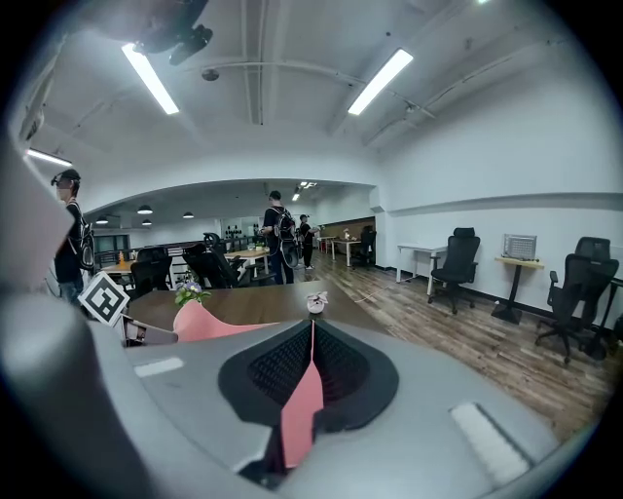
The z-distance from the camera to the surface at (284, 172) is 260 cm.
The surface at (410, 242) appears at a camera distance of 275 cm.
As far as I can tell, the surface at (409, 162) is 235 cm from the camera.
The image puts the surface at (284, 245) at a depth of 210 cm.
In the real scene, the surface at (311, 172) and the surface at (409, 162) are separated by 195 cm, point to point.
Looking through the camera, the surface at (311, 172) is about 274 cm away.
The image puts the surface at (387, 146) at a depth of 275 cm.
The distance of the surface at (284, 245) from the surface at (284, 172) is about 148 cm.
